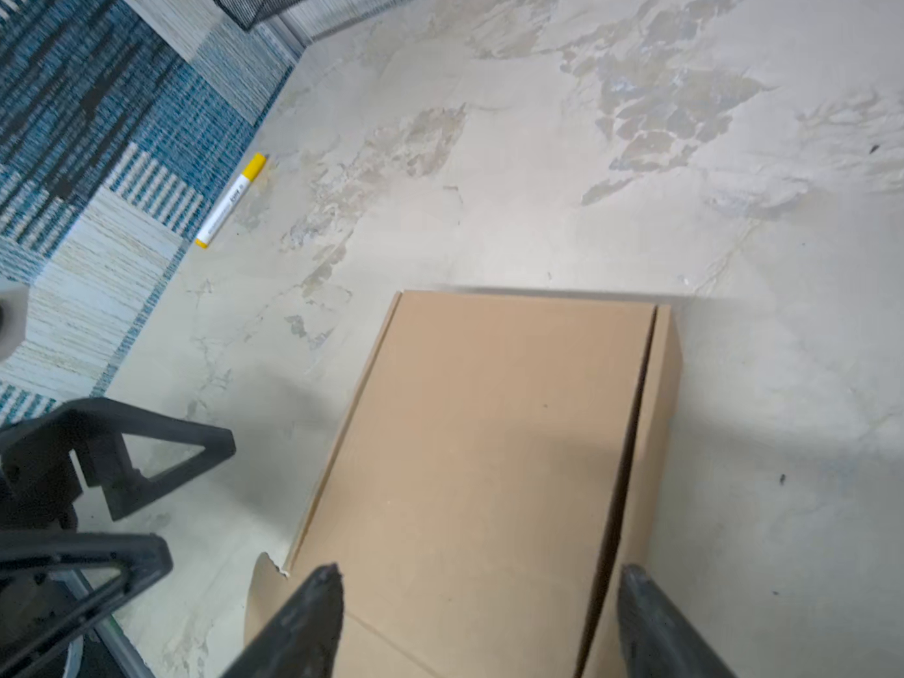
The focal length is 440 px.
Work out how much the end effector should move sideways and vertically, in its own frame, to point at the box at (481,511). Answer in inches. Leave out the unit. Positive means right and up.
(0.1, -2.0)
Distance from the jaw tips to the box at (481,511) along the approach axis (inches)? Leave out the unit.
2.8
